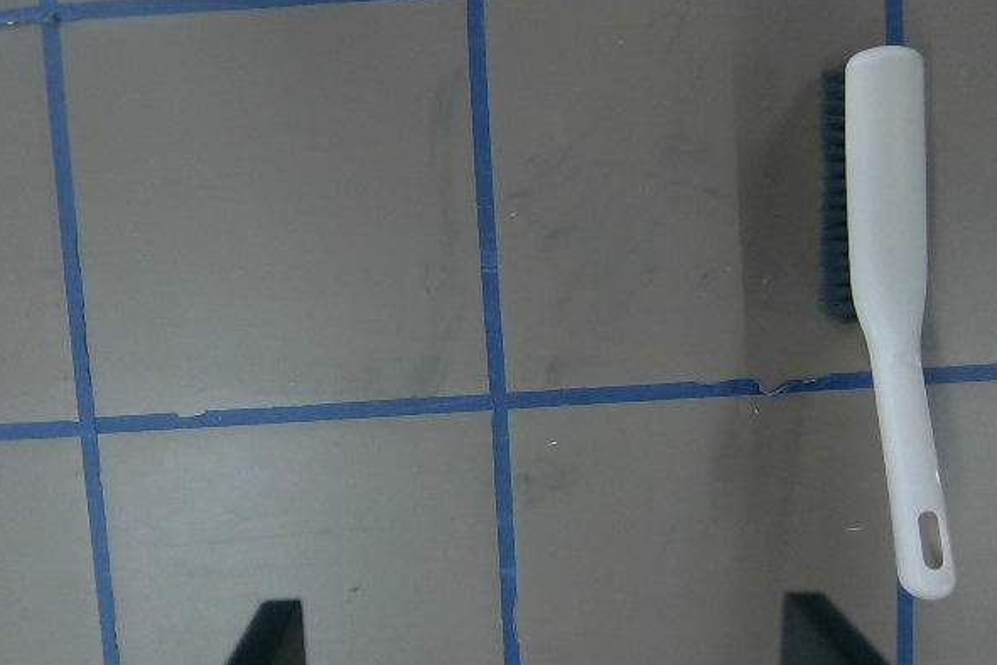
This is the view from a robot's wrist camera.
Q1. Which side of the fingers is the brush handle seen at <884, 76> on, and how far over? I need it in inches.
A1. right: 7 in

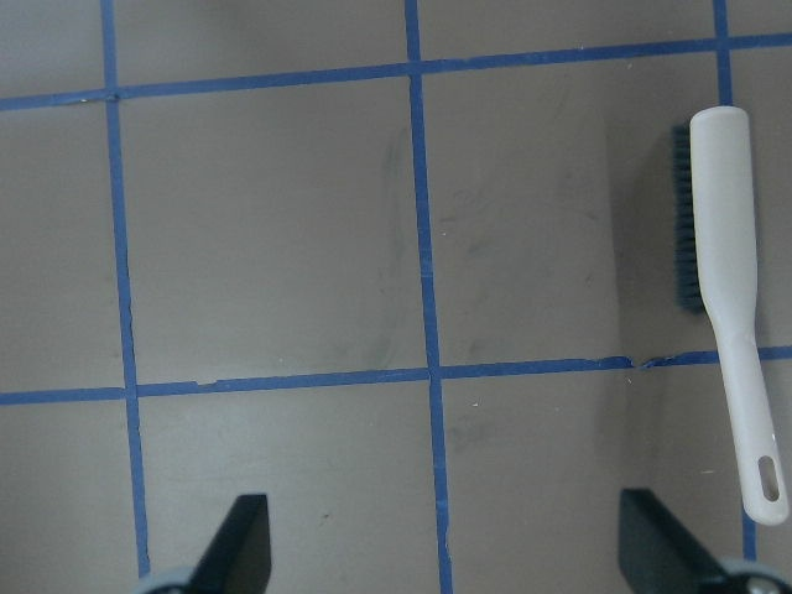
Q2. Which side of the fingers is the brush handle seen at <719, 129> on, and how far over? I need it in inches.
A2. right: 8 in

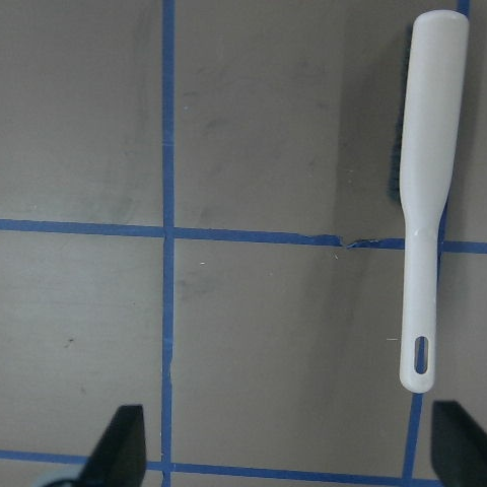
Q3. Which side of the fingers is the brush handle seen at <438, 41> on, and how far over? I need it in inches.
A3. right: 5 in

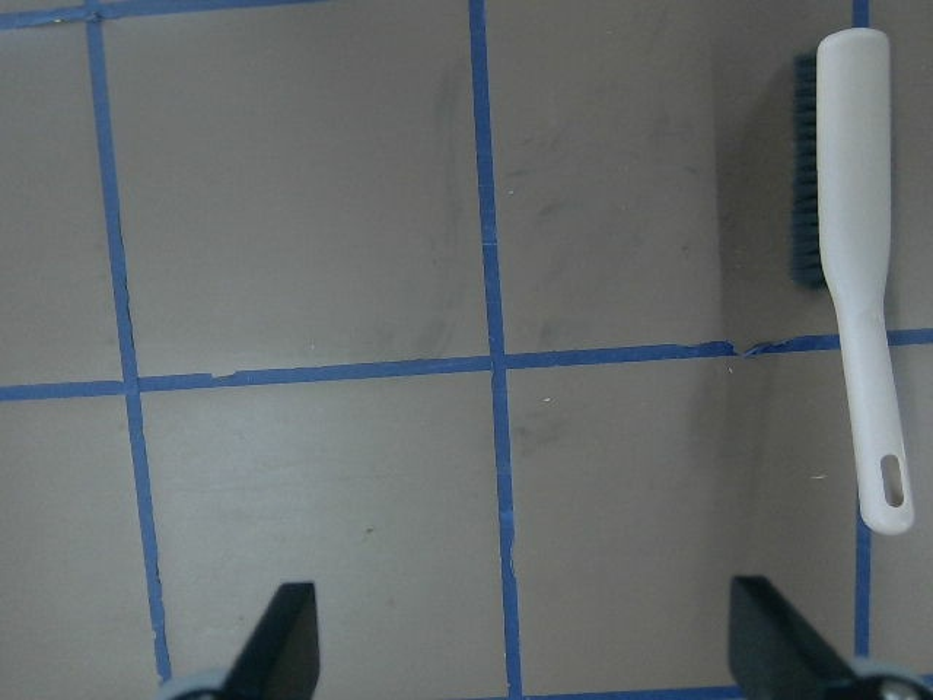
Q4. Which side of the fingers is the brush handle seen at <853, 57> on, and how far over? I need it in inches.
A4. right: 8 in

